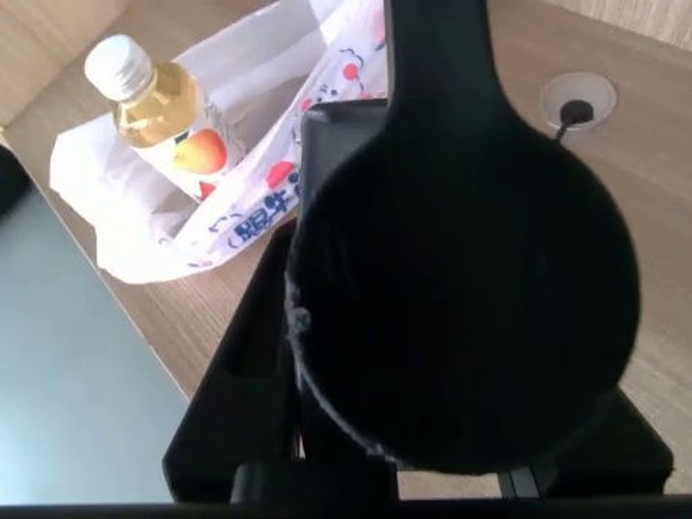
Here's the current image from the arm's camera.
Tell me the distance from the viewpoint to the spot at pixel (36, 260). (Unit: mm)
roughly 1558 millimetres
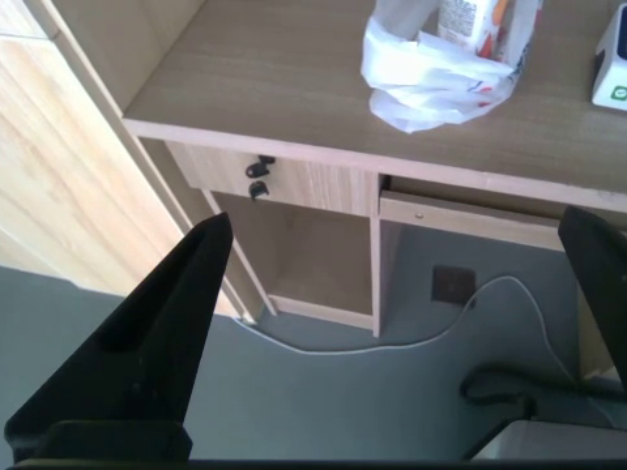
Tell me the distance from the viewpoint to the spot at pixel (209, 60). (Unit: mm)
roughly 612 millimetres
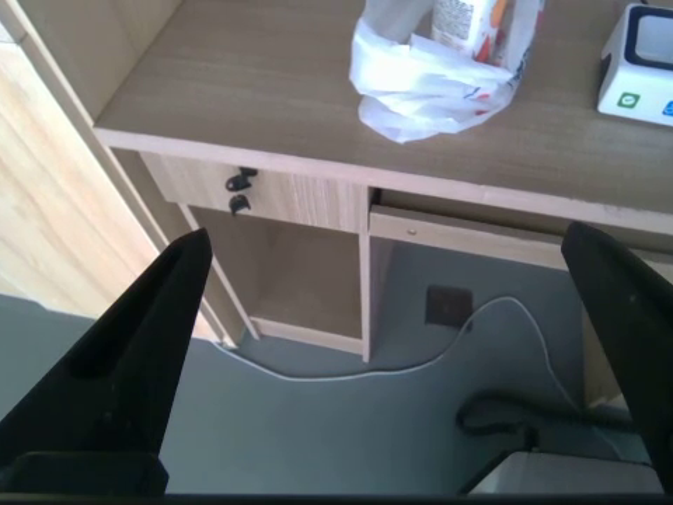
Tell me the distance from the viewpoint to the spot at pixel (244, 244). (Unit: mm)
roughly 931 millimetres
